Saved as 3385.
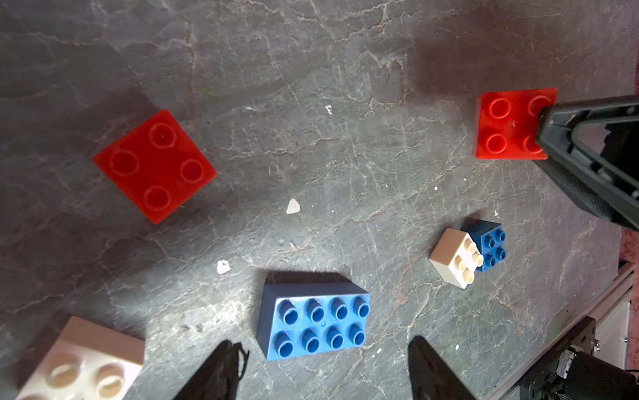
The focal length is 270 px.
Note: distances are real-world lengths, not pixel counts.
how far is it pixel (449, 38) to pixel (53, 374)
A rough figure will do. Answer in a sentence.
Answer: The direct distance between pixel (449, 38) and pixel (53, 374) works out to 29 centimeters.
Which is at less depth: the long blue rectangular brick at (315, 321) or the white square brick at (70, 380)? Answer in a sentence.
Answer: In this photo, of the long blue rectangular brick at (315, 321) and the white square brick at (70, 380), the one closer to the camera is the white square brick.
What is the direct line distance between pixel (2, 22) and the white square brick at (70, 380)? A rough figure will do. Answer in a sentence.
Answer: The distance of pixel (2, 22) from the white square brick at (70, 380) is about 12 centimeters.
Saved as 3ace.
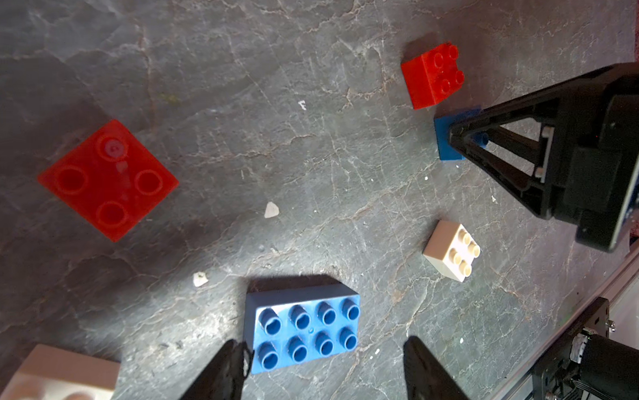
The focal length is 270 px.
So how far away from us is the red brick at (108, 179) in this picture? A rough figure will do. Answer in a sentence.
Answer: In this image, the depth of the red brick at (108, 179) is roughly 10 centimeters.
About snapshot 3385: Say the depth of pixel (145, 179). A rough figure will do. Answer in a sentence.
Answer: From the lens, pixel (145, 179) is about 11 centimeters away.
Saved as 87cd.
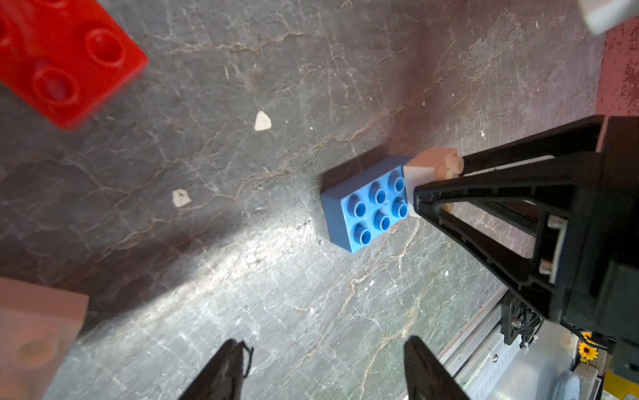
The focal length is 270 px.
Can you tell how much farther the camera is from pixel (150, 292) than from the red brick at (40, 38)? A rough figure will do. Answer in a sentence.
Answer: The additional distance from the camera to pixel (150, 292), beyond the red brick at (40, 38), is 4 centimeters.
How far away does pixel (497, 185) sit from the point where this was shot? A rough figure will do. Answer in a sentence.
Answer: The image puts pixel (497, 185) at a depth of 12 centimeters.
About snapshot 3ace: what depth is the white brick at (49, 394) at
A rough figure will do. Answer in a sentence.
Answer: The white brick at (49, 394) has a depth from the camera of 10 centimeters.
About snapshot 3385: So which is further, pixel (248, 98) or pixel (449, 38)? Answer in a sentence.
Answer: Ranking pixel (248, 98) and pixel (449, 38) by depth, the farther comes out as pixel (449, 38).
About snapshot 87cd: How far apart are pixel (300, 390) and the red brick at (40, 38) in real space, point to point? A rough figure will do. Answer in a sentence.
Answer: Pixel (300, 390) and the red brick at (40, 38) sit about 19 centimeters from each other.
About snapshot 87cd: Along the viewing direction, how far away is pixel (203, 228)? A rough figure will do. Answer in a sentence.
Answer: The distance from the camera to pixel (203, 228) comes out to 12 centimeters.
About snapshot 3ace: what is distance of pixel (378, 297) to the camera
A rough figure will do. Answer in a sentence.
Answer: The camera is separated from pixel (378, 297) by 20 centimeters.
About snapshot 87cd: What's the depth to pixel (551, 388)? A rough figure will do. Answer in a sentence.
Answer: The distance between the lens and pixel (551, 388) is 58 centimeters.
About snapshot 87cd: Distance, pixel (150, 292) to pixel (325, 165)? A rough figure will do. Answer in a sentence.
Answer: Measured in 3D, the distance from pixel (150, 292) to pixel (325, 165) is 10 centimeters.
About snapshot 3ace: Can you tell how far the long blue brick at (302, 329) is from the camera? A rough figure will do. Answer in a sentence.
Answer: The z-distance from the camera to the long blue brick at (302, 329) is 14 centimeters.
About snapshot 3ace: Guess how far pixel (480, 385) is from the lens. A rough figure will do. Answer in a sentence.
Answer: The image puts pixel (480, 385) at a depth of 27 centimeters.
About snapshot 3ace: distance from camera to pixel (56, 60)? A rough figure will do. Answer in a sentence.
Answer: The image puts pixel (56, 60) at a depth of 11 centimeters.
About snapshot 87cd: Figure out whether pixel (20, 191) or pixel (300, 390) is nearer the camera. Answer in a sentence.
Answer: Depth-wise, of pixel (300, 390) and pixel (20, 191), the nearer is pixel (20, 191).
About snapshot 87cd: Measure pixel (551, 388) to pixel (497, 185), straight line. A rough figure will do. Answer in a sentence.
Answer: A straight line from pixel (551, 388) to pixel (497, 185) would be 72 centimeters long.
